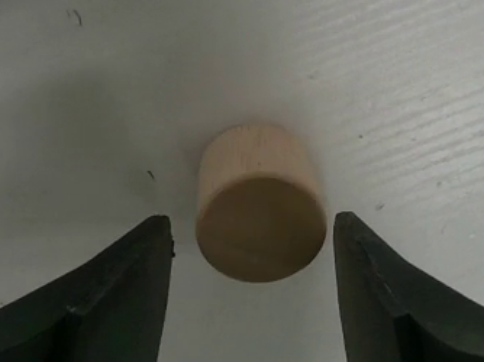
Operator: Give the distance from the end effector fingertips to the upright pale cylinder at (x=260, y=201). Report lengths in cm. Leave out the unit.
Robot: 2.7
